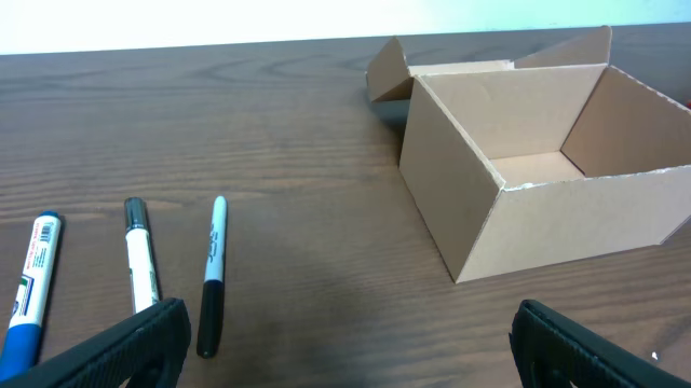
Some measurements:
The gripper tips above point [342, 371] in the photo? Yes.
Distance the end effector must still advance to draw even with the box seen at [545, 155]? Approximately 29.0 cm.
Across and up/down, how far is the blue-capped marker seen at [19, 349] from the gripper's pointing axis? Left 19.0 cm, down 9.8 cm.
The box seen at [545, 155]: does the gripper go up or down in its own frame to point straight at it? Down.
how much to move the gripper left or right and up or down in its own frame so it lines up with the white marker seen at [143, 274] Left 14.0 cm, down 8.2 cm.
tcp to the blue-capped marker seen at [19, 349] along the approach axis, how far Approximately 7.1 cm.
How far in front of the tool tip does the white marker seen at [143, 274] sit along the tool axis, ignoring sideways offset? Approximately 11.9 cm.
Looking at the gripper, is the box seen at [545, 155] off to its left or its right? Right.
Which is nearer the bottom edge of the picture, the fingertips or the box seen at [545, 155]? The fingertips.
